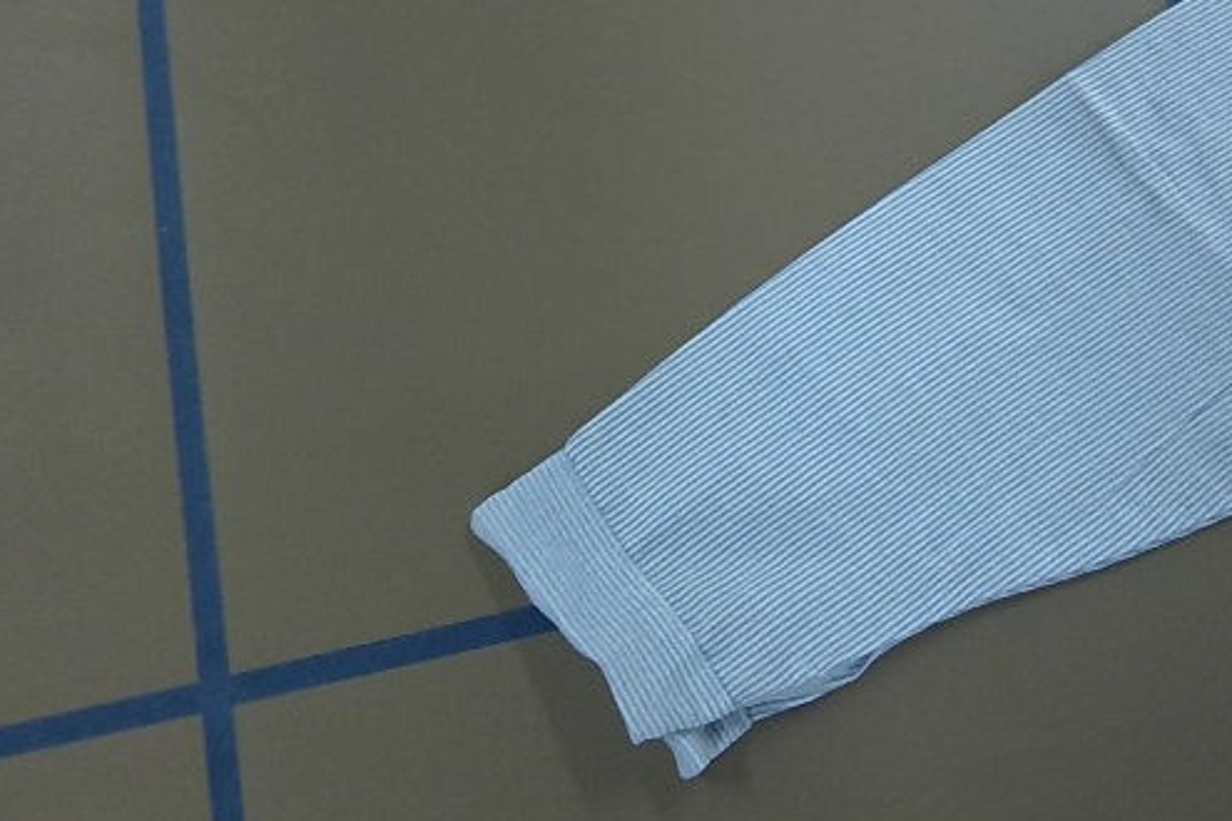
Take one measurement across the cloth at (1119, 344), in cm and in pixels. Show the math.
True size: about 16.9 cm
Edge pixels: (994, 126), (1219, 519)
Apparent size = sqrt((1219 - 994)^2 + (519 - 126)^2) = 453 px
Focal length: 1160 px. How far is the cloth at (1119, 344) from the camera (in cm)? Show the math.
Distance from the camera = focal length * true size / apparent size = 1160 * 16.9 / 453 = 43.3 cm
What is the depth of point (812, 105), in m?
0.452
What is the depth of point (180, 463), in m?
0.402
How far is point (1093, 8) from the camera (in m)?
0.471
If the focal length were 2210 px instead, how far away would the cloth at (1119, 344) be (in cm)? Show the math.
Distance from the camera = focal length * true size / apparent size = 2210 * 16.9 / 453 = 82.4 cm
